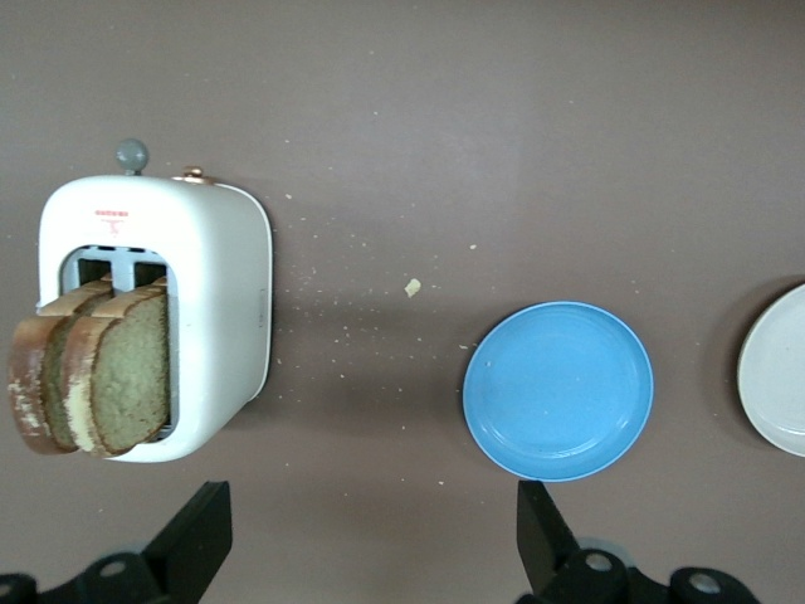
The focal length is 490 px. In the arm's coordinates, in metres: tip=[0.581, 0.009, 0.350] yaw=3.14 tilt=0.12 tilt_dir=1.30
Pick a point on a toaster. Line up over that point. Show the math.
Toaster: at (191, 229)
Spot straight below the gripper: (407, 297)
Offset right in the image ~ -0.150 m
Offset up in the image ~ 0.082 m
Image right, in the arm's axes = (cos(yaw), sin(yaw)) = (cos(3.14), sin(3.14)) = (-1.000, 0.002)
Image up, in the arm's axes = (-sin(yaw), cos(yaw)) = (-0.002, -1.000)
Move = offset right * image right + offset up * image up = -0.150 * (-1.000, 0.002) + 0.082 * (-0.002, -1.000) = (0.150, -0.082) m
New position = tip + move = (0.581, 0.009) + (0.150, -0.082) = (0.731, -0.073) m
Distance to move = sqrt(0.150**2 + (-0.082)**2) = 0.171 m
Lined up before moving (within 0.02 m)? 0.171 >= 0.02, so no
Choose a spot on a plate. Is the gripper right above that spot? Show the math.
Plate: at (560, 378)
Spot straight below the gripper: (407, 297)
Offset right in the image ~ 0.163 m
Offset up in the image ~ -0.090 m
Image right, in the arm's axes = (cos(yaw), sin(yaw)) = (cos(3.14), sin(3.14)) = (-1.000, 0.002)
Image up, in the arm's axes = (-sin(yaw), cos(yaw)) = (-0.002, -1.000)
Move = offset right * image right + offset up * image up = 0.163 * (-1.000, 0.002) + (-0.090) * (-0.002, -1.000) = (-0.163, 0.090) m
New position = tip + move = (0.581, 0.009) + (-0.163, 0.090) = (0.418, 0.099) m
Distance to move = sqrt((-0.163)**2 + 0.090**2) = 0.186 m
Lined up (within 0.02 m)? 0.186 >= 0.02, so no
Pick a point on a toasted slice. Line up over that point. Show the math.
Toasted slice: at (38, 346)
Spot straight below the gripper: (407, 297)
Offset right in the image ~ -0.219 m
Offset up in the image ~ 0.016 m (as if seen from straight overhead; perspective puts the point's pixel below the landing spot)
Image right, in the arm's axes = (cos(yaw), sin(yaw)) = (cos(3.14), sin(3.14)) = (-1.000, 0.002)
Image up, in the arm's axes = (-sin(yaw), cos(yaw)) = (-0.002, -1.000)
Move = offset right * image right + offset up * image up = -0.219 * (-1.000, 0.002) + 0.016 * (-0.002, -1.000) = (0.219, -0.016) m
New position = tip + move = (0.581, 0.009) + (0.219, -0.016) = (0.800, -0.007) m
Distance to move = sqrt(0.219**2 + (-0.016)**2) = 0.220 m
Lined up before moving (within 0.02 m)? 0.220 >= 0.02, so no
